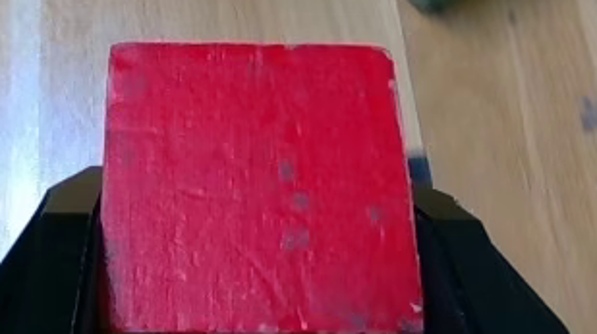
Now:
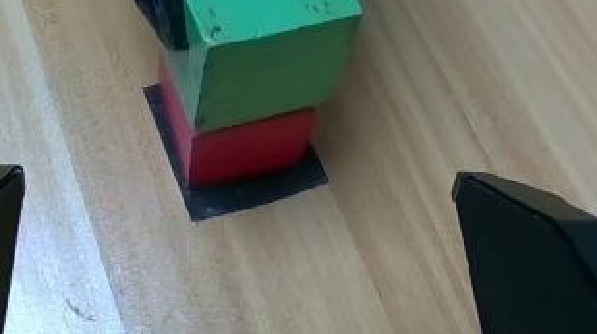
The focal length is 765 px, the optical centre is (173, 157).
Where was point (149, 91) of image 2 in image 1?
hidden
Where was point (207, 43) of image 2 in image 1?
moved
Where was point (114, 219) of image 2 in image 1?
out of view
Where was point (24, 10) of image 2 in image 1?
out of view
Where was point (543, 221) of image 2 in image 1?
on the gripper
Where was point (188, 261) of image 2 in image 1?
out of view
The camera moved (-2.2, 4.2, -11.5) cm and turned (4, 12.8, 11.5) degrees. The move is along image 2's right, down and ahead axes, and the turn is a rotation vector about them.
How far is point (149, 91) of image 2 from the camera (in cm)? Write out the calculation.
Same point in image 1: hidden, so can't triangulate
Depth ≈ 27.7 cm
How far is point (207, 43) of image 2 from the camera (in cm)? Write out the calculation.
Same point in image 1: it moved, so can't triangulate
Depth ≈ 18.1 cm
